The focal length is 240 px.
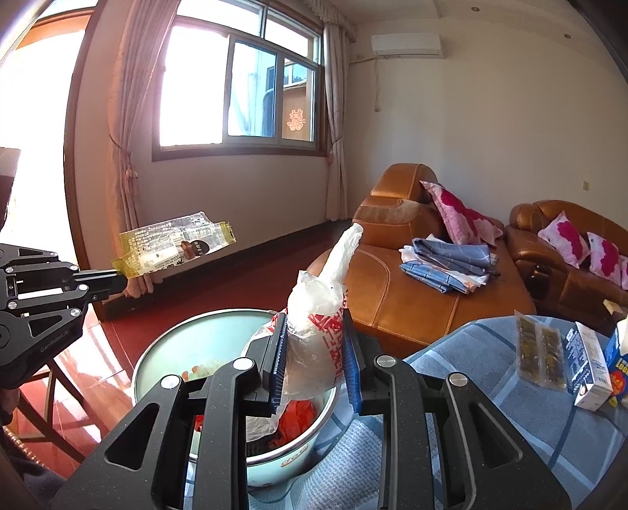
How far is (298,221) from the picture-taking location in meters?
2.418

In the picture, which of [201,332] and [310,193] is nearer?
[201,332]

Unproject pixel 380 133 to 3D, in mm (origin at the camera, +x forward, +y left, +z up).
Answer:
(2402, -785, 1393)

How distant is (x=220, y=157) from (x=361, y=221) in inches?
41.36

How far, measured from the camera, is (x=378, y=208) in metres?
1.240

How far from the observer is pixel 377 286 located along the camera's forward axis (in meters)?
0.870

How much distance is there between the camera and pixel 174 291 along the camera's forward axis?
1.432m

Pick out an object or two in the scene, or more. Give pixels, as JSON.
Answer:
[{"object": "sliding window", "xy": [239, 82]}]

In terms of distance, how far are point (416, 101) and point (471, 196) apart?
118.7 cm

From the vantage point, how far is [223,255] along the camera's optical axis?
1.767m

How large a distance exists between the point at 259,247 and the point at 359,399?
80.39 inches

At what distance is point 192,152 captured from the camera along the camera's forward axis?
130.6 centimetres

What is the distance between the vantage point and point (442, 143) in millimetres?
2059

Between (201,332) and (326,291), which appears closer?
(326,291)

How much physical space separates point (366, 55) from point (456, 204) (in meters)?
2.239

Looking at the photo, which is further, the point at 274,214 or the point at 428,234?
the point at 274,214

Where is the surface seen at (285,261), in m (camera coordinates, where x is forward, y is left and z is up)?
(2.023, 0.215, -0.030)

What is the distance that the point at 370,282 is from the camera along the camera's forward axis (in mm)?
898
